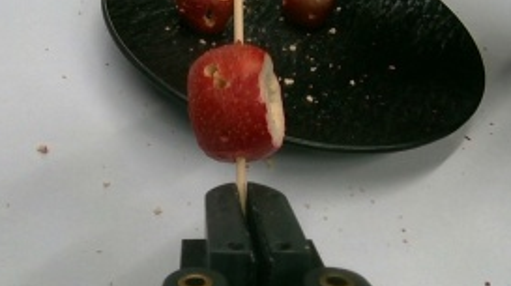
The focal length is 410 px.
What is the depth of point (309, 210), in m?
0.171
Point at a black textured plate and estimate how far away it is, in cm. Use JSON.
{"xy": [380, 75], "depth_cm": 21.8}
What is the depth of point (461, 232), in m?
0.175
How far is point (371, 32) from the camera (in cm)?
24.3
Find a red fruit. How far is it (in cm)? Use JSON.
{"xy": [231, 79], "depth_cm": 8.2}
